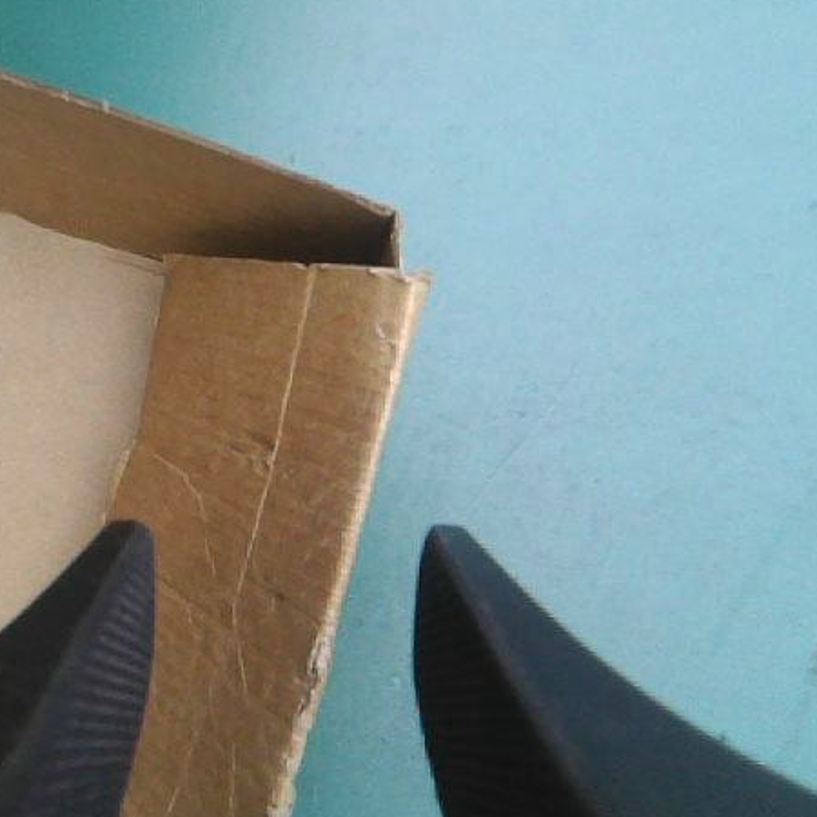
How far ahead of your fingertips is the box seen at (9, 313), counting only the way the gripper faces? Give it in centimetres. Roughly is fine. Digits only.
17
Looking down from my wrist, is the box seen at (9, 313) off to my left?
Yes
